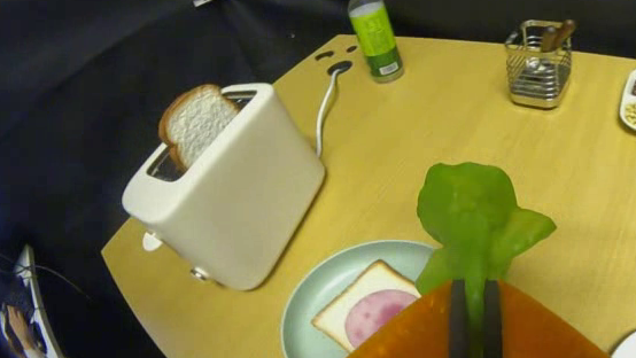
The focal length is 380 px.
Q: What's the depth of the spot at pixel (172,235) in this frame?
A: The depth of the spot at pixel (172,235) is 13.5 in.
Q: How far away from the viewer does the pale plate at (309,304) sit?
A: The z-distance from the camera to the pale plate at (309,304) is 14.4 in.
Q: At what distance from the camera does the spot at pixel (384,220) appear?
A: From the lens, the spot at pixel (384,220) is about 16.9 in away.
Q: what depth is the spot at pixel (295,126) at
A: The spot at pixel (295,126) sits 17.7 in from the camera.
